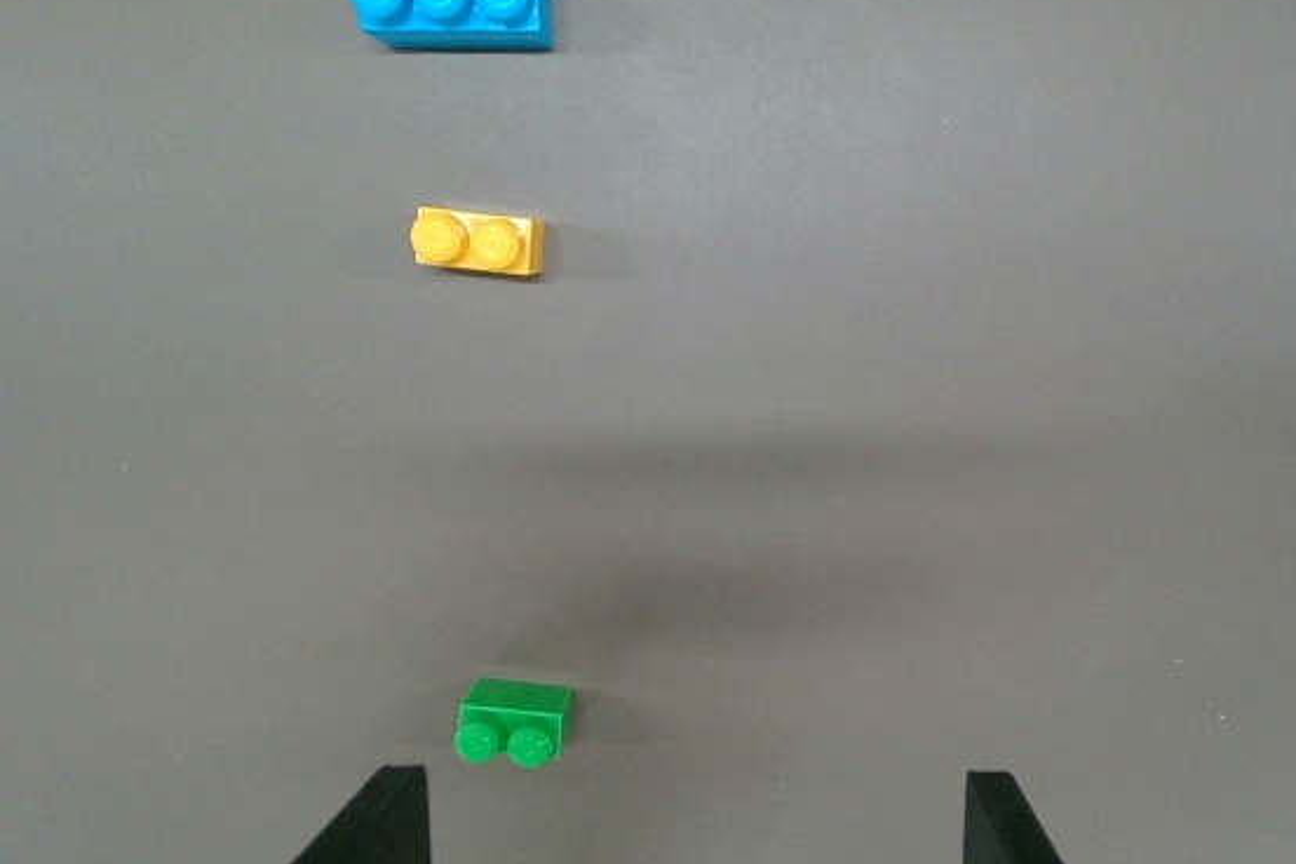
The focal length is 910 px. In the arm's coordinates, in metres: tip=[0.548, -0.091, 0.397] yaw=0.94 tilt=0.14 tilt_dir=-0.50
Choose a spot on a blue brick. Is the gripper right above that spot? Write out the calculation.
Blue brick: at (435, 5)
Where the gripper would land: (729, 395)
Error right in the image ~ -0.143 m
Error up in the image ~ 0.213 m
Image right, in the arm's axes = (cos(yaw), sin(yaw)) = (cos(0.94), sin(0.94)) = (0.590, 0.808)
Image up, in the arm's axes = (-sin(yaw), cos(yaw)) = (-0.808, 0.590)
Move = error right * image right + error up * image up = -0.143 * (0.590, 0.808) + 0.213 * (-0.808, 0.590) = (-0.256, 0.010) m
Target = tip + move = (0.548, -0.091) + (-0.256, 0.010) = (0.292, -0.081) m
Distance to move = sqrt((-0.256)**2 + 0.010**2) = 0.256 m
Lined up (within 0.02 m)? 0.256 >= 0.02, so no
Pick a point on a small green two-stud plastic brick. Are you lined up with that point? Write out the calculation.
Small green two-stud plastic brick: at (520, 717)
Where the gripper would land: (729, 395)
Error right in the image ~ -0.132 m
Error up in the image ~ -0.188 m
Image right, in the arm's axes = (cos(yaw), sin(yaw)) = (cos(0.94), sin(0.94)) = (0.590, 0.808)
Image up, in the arm's axes = (-sin(yaw), cos(yaw)) = (-0.808, 0.590)
Move = error right * image right + error up * image up = -0.132 * (0.590, 0.808) + (-0.188) * (-0.808, 0.590) = (0.074, -0.218) m
Target = tip + move = (0.548, -0.091) + (0.074, -0.218) = (0.622, -0.309) m
Distance to move = sqrt(0.074**2 + (-0.218)**2) = 0.230 m
Lined up (within 0.02 m)? 0.230 >= 0.02, so no
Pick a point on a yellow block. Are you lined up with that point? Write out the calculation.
Yellow block: at (456, 240)
Where the gripper would land: (729, 395)
Error right in the image ~ -0.143 m
Error up in the image ~ 0.096 m
Image right, in the arm's axes = (cos(yaw), sin(yaw)) = (cos(0.94), sin(0.94)) = (0.590, 0.808)
Image up, in the arm's axes = (-sin(yaw), cos(yaw)) = (-0.808, 0.590)
Move = error right * image right + error up * image up = -0.143 * (0.590, 0.808) + 0.096 * (-0.808, 0.590) = (-0.162, -0.059) m
Target = tip + move = (0.548, -0.091) + (-0.162, -0.059) = (0.386, -0.150) m
Distance to move = sqrt((-0.162)**2 + (-0.059)**2) = 0.172 m
Lined up (within 0.02 m)? 0.172 >= 0.02, so no
